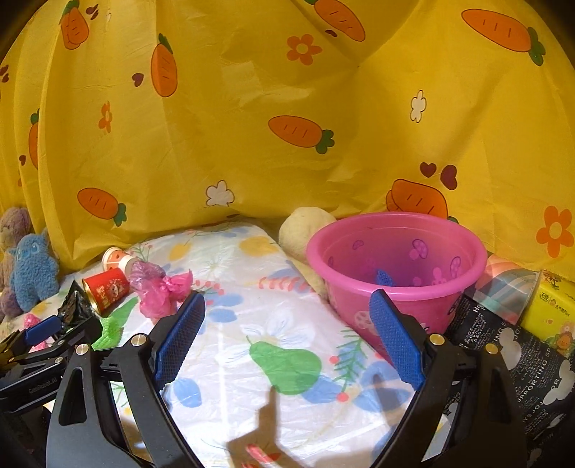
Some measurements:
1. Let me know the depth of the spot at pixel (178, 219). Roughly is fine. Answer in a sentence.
That's 48 centimeters.
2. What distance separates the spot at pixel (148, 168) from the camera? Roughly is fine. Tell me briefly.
39 centimeters.
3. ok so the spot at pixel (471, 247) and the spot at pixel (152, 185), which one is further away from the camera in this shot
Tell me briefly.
Farther: the spot at pixel (152, 185)
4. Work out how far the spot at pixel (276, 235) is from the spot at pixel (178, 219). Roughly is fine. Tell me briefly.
Straight line: 25 centimeters.
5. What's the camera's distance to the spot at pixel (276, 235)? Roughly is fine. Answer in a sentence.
That's 56 centimeters.
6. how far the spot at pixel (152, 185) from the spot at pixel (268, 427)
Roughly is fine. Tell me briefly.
approx 48 centimeters
